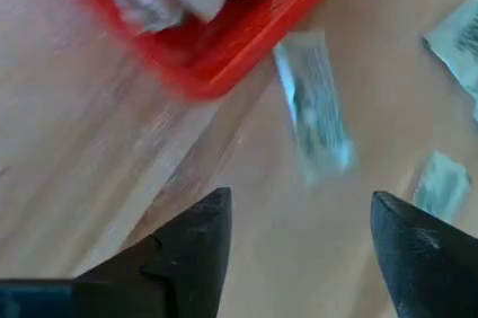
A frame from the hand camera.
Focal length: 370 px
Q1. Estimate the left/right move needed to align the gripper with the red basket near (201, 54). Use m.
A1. Left: 0.036 metres

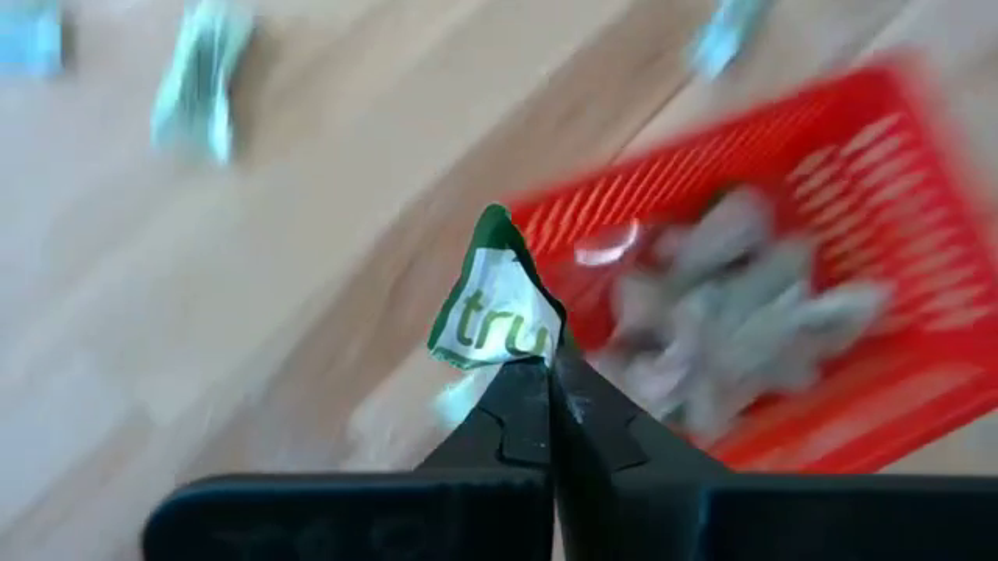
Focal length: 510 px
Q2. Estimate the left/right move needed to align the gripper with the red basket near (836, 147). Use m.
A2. Right: 0.126 metres

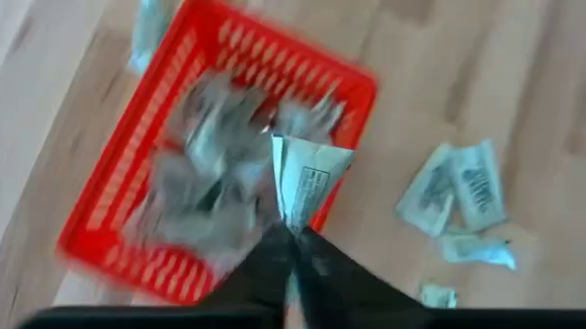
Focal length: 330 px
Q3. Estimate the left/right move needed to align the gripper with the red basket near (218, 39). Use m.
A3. Left: 0.037 metres

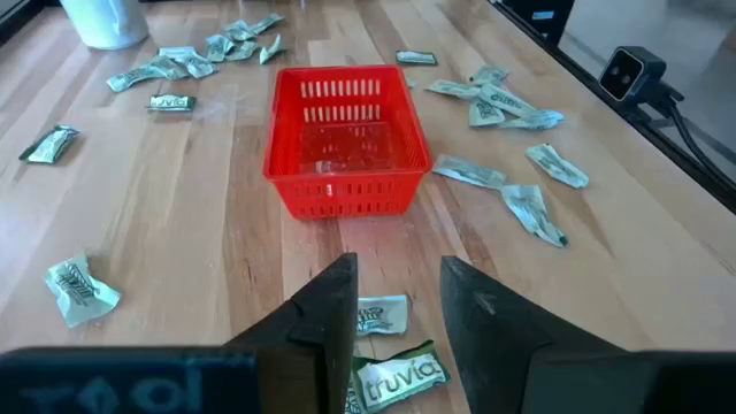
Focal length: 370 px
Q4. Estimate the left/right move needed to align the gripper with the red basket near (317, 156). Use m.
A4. Left: 0.060 metres

